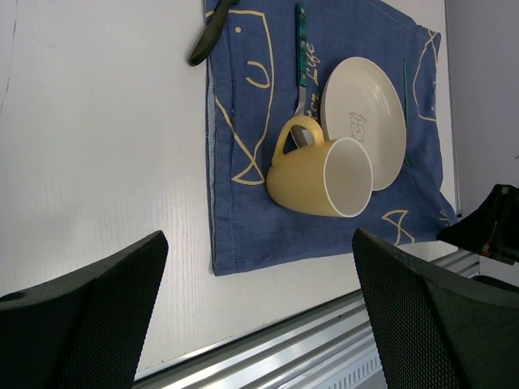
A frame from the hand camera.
the yellow mug at (323, 178) side relative to gripper (left/right) = right
the dark blue cloth at (256, 234) ahead of fingertips along the approach axis (cm) = 11.5
the yellow mug at (323, 178) depth (cm) = 30.2
sideways offset of the dark blue cloth at (256, 234) from fingertips (cm; count right as positive) = -0.4
